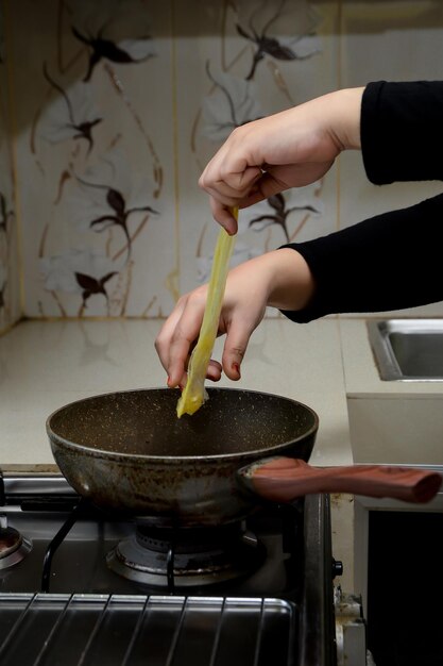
(1) Which one is closer to the lens, the pan rim or the point at (97, 405), in this image?
Solution: The pan rim.
(2) How much distance separates the camera from the point at (328, 430)?
Solution: 1.76 meters.
(3) how far the pan rim located at (177, 459) from the point at (328, 430)
Solution: 0.51 meters.
